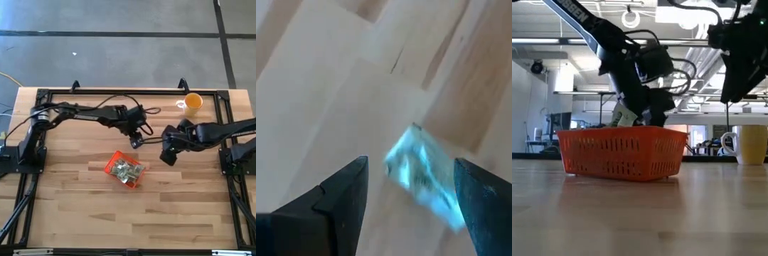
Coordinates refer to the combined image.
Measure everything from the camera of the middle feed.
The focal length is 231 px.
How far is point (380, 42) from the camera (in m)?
0.140
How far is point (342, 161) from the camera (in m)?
0.131
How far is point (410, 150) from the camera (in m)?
0.131
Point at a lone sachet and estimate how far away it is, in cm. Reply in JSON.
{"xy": [424, 176], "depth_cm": 13.3}
